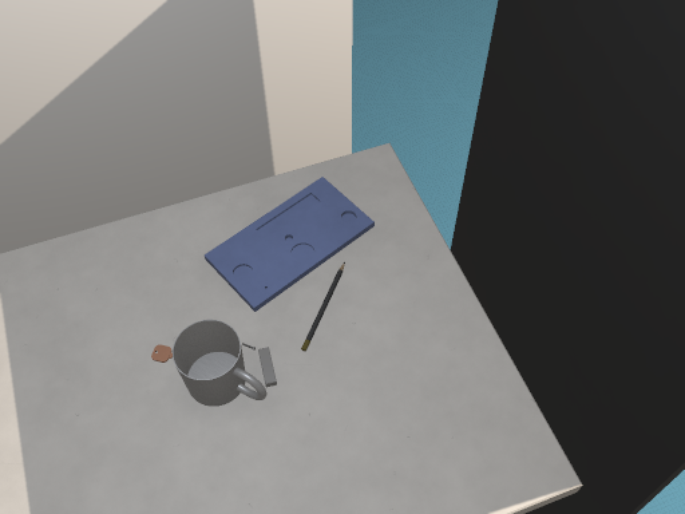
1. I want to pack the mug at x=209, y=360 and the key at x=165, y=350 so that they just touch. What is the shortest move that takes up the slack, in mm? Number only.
16
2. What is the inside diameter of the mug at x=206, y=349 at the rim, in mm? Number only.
79
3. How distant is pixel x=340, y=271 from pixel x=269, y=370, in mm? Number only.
177
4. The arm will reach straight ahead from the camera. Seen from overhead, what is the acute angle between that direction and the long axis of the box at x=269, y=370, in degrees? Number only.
14
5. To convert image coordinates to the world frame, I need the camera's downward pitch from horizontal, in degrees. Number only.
55
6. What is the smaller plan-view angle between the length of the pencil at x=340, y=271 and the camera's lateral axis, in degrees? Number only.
69
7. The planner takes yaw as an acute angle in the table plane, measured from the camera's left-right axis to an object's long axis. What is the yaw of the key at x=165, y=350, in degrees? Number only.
14
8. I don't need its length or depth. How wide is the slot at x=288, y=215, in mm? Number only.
22
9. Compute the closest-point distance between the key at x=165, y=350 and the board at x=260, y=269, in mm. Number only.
111
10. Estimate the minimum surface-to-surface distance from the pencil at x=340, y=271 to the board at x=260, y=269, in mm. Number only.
20
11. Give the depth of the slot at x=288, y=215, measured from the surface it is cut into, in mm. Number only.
4
